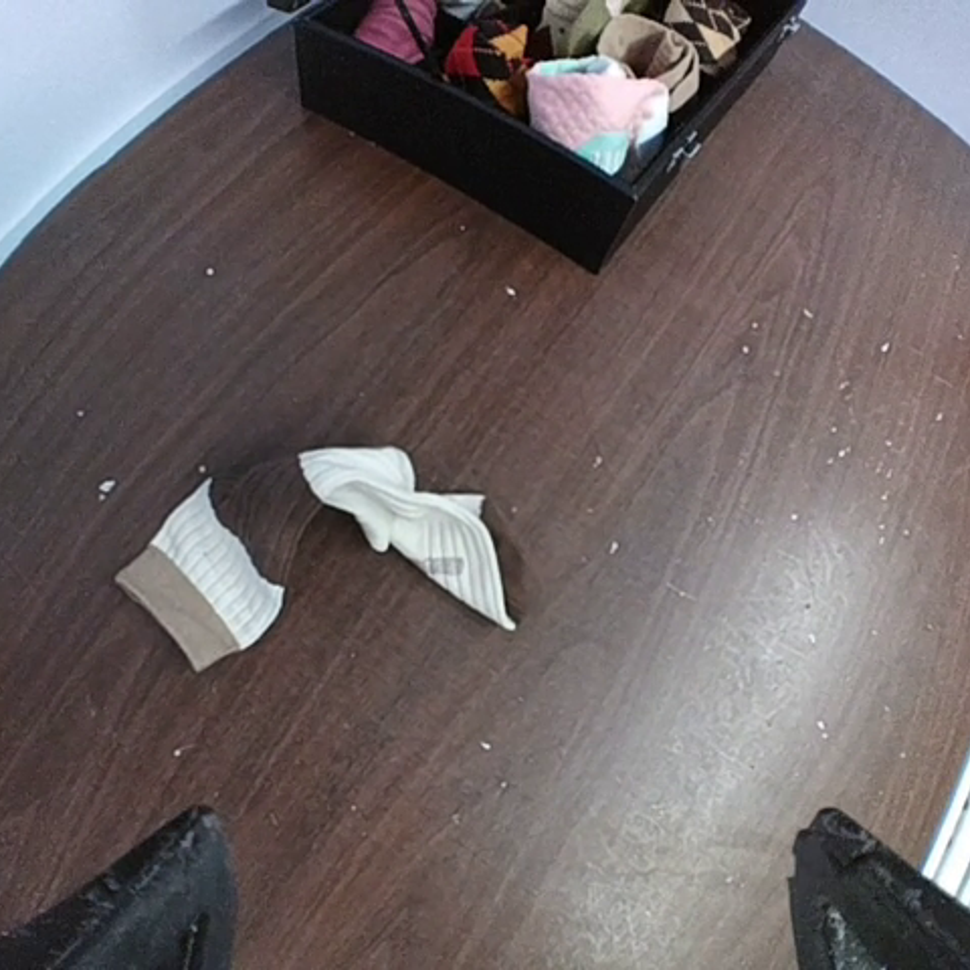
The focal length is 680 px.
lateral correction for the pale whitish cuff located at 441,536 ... left
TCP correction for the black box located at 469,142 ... left: 1.0 inches, then up: 5.2 inches
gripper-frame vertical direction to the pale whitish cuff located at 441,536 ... down
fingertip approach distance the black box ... 13.8 inches
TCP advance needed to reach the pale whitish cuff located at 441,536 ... 8.8 inches
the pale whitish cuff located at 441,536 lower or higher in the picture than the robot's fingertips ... higher
